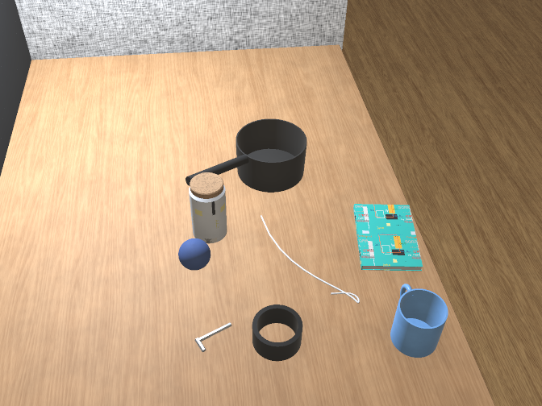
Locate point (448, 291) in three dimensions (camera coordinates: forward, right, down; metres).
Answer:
(2.456, 0.710, 0.354)

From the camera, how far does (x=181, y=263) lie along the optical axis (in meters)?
1.266

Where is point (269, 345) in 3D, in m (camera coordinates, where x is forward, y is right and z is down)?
(1.107, -0.002, 0.258)

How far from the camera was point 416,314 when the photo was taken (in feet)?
3.930

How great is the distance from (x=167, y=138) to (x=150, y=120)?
0.094 metres

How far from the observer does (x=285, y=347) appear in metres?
1.110

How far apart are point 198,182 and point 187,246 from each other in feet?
0.440

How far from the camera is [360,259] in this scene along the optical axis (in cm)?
131.8

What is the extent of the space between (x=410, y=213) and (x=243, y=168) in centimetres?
40.3

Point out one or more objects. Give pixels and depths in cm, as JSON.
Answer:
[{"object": "jar", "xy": [208, 207], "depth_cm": 126.3}, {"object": "book", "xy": [386, 238], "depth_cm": 135.0}, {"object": "ball", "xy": [194, 254], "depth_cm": 124.6}, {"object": "hex key", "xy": [209, 335], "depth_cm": 116.7}]

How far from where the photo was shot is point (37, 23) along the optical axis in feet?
5.911

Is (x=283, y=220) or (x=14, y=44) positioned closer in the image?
(x=283, y=220)

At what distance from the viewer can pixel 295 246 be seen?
1.344 metres

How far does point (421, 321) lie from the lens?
120.2cm

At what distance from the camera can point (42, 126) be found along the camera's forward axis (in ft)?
5.379

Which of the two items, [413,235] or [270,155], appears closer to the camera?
[413,235]

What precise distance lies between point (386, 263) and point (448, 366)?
0.253m
